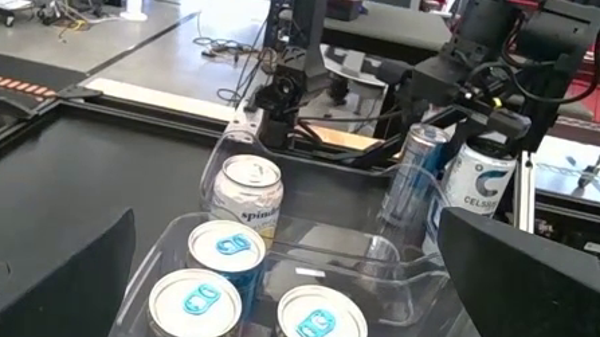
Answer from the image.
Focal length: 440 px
Q: After a left-right mirror of this image, would the silver can at (195, 302) sit in the right or left half?
Options: left | right
A: right
Q: Stitching this image onto the right end of a panorama, would the silver can at (195, 302) sit nearer the stitch line than the far edge?
Options: no | yes
A: yes
